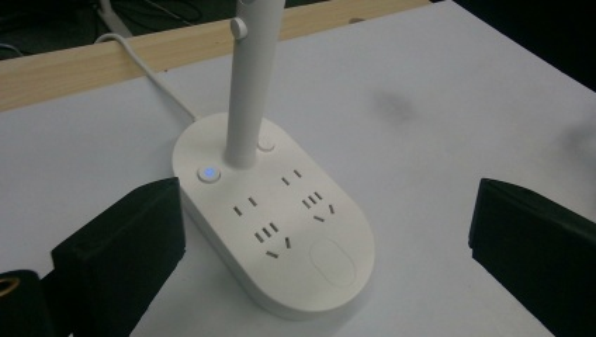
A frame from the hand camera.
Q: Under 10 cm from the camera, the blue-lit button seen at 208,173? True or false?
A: false
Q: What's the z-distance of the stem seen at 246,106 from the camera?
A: 18.2 cm
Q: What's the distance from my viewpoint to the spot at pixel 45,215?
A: 21.3 cm
